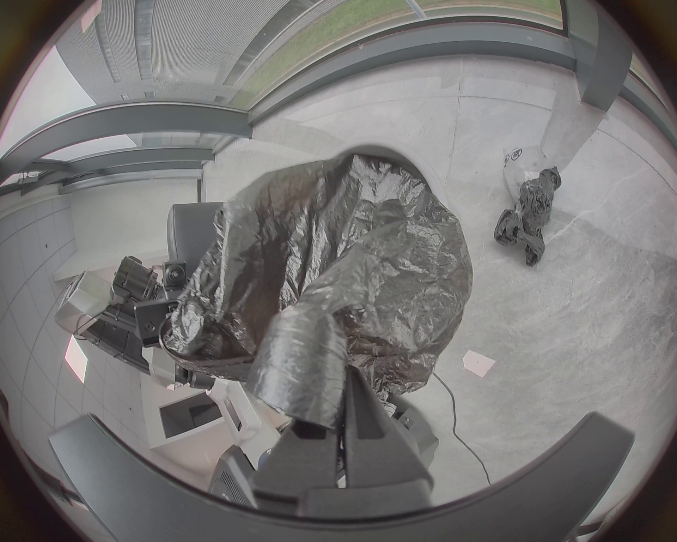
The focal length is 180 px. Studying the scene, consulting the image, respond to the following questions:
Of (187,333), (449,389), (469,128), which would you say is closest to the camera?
(187,333)

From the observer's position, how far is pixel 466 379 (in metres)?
0.347

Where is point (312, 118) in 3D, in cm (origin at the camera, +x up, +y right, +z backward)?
(55.3, -9.4, -53.4)

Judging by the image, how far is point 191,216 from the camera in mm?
337

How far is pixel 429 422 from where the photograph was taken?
42.8cm

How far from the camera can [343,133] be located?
1.510ft

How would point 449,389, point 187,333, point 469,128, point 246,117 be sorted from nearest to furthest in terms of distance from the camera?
point 187,333 → point 469,128 → point 449,389 → point 246,117

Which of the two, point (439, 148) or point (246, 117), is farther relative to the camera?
point (246, 117)

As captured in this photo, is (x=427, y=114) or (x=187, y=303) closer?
(x=187, y=303)

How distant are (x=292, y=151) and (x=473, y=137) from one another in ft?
2.102

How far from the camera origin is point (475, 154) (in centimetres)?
26.4

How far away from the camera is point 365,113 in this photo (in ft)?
1.295

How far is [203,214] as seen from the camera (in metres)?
0.358

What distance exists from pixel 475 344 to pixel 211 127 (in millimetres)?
1481

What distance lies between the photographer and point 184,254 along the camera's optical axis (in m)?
0.319

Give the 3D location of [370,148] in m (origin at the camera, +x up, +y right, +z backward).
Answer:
(0.138, 0.035, -0.179)

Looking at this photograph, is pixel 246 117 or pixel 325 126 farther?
pixel 246 117

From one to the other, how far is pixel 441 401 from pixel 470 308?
0.929 feet

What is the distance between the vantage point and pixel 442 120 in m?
0.279

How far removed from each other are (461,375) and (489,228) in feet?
1.116

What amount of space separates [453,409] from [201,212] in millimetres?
812

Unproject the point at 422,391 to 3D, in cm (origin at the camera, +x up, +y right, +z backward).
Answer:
(-33.8, 23.9, -44.1)

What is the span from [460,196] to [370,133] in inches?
11.04
